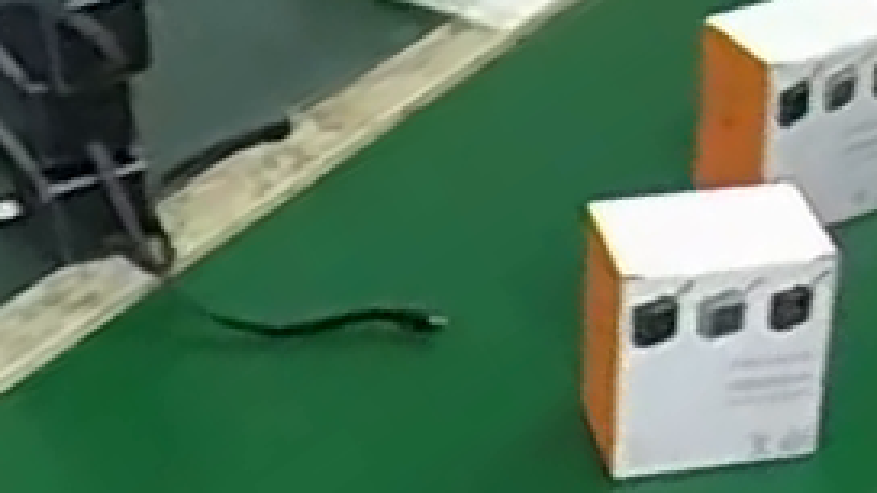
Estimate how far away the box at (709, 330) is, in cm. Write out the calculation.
Opposite edges: (709, 189), (709, 470)
True size ≈ 12.6 cm
Apparent size = 470 - 189 = 281 px
Focal length ≈ 1930 px
Distance = focal length × true size / apparent size = 1930 × 12.6 / 281 = 86.5 cm
